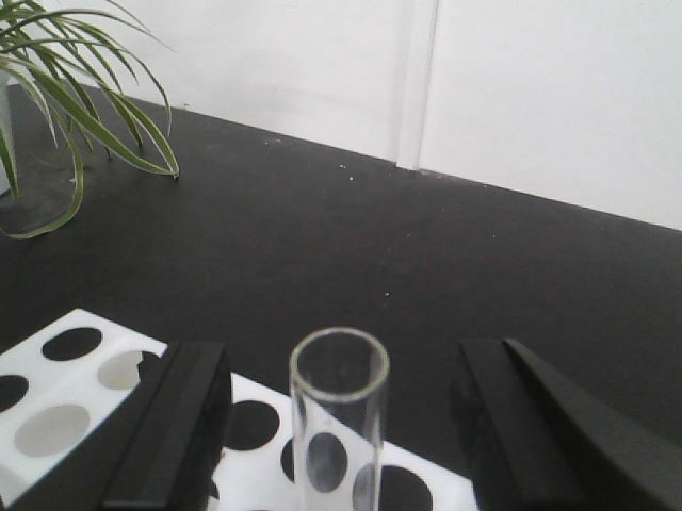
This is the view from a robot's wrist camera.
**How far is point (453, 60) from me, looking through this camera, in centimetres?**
Its depth is about 60.6 centimetres.

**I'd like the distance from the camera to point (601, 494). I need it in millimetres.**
That's 70 millimetres.

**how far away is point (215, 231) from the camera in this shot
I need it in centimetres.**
I'd estimate 50.7 centimetres.

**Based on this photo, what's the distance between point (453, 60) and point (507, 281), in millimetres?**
I get 287 millimetres.

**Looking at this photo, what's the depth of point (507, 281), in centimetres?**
Maybe 45.3 centimetres.

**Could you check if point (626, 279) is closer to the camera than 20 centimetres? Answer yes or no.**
no

